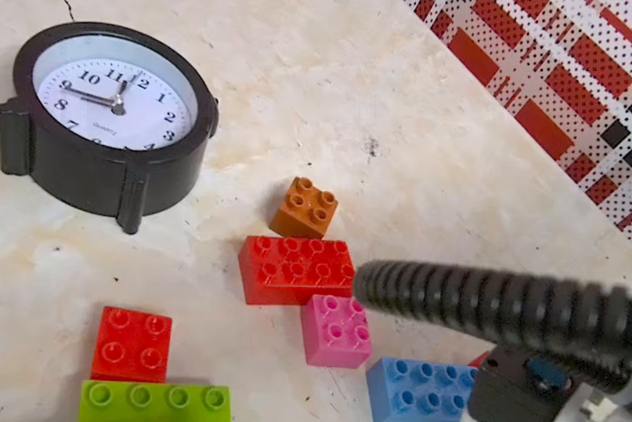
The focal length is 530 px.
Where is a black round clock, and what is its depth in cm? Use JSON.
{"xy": [107, 121], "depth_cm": 29.0}
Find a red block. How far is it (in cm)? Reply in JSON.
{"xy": [133, 340], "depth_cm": 23.8}
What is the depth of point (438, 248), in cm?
37.9
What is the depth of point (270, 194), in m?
0.34
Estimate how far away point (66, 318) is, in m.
0.25
